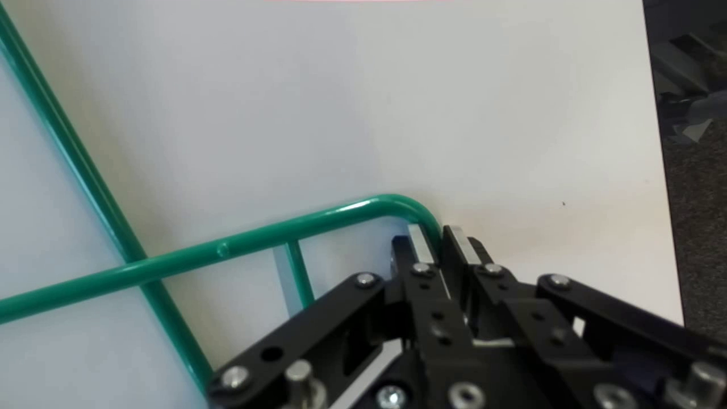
[INFO] the point at x=284, y=243 to the white counter @ x=540, y=141 straight line: 120 millimetres.
[INFO] the point at x=426, y=198 depth: 170 millimetres.
[INFO] depth reading for the point at x=284, y=243: 166 millimetres.
[INFO] more distant of the point at x=538, y=243 / the point at x=626, y=327: The point at x=538, y=243.
[INFO] the point at x=715, y=319 minus the white counter @ x=540, y=141 depth: 821 millimetres.
